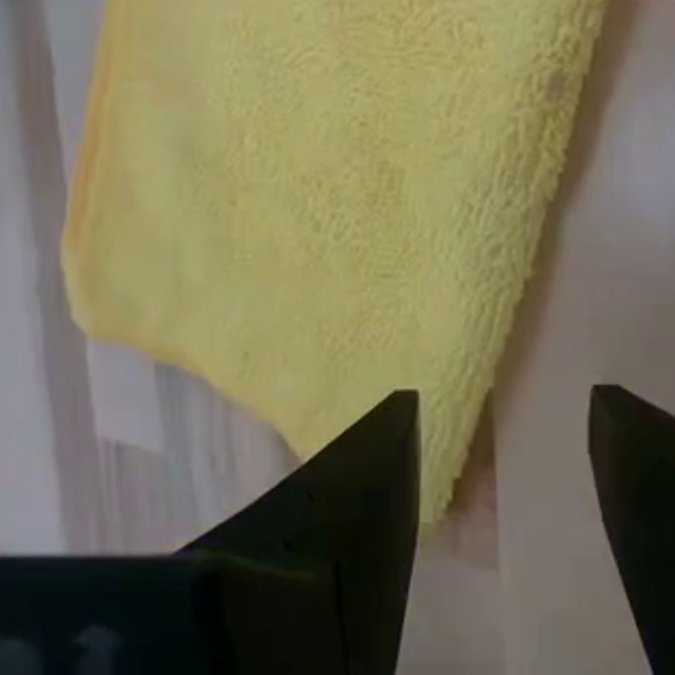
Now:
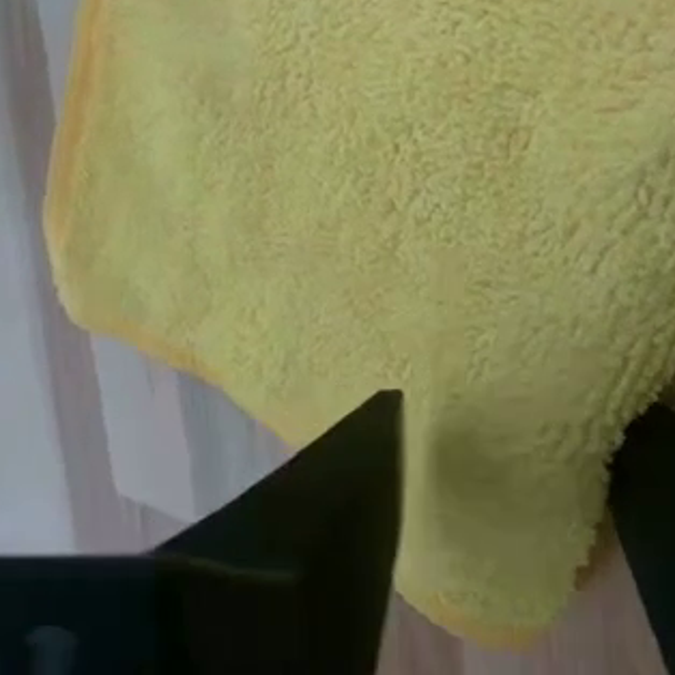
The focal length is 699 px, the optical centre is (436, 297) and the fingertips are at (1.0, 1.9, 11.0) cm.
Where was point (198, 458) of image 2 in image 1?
[167, 409]
